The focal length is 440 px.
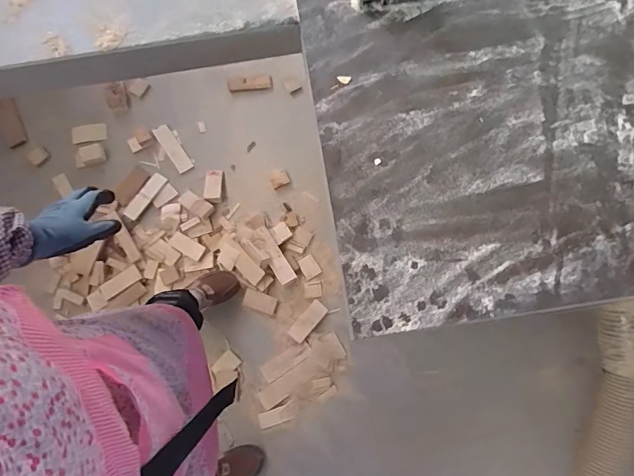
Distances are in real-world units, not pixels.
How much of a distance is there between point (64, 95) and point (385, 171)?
1219 mm

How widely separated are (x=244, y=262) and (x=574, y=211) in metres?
0.923

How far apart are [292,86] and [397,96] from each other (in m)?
0.914

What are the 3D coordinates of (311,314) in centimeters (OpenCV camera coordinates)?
(-1.5, 22.0, 127.4)

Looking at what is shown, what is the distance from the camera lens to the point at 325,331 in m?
1.265

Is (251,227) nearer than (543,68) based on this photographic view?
No

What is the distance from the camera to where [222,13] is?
627 millimetres

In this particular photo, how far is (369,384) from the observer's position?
1.261m

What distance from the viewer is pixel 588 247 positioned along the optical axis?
534 millimetres

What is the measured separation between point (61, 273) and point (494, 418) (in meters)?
1.293

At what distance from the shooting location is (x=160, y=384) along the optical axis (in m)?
0.529

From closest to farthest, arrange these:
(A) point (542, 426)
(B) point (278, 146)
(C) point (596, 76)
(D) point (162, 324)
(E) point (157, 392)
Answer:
(E) point (157, 392) → (C) point (596, 76) → (D) point (162, 324) → (A) point (542, 426) → (B) point (278, 146)

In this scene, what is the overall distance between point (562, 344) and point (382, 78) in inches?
36.97

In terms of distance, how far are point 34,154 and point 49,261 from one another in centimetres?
34.6

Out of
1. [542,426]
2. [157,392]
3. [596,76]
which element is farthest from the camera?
[542,426]

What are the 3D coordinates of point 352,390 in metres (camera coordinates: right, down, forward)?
(0.099, 0.430, 1.242)

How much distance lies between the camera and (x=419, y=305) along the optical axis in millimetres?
523

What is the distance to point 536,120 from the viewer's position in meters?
0.580

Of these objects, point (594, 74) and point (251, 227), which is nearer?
point (594, 74)

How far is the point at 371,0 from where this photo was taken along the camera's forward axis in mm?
623

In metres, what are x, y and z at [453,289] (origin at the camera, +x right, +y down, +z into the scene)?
(0.164, 0.061, 0.527)

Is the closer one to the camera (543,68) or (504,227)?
(504,227)

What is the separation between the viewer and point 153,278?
1.284m
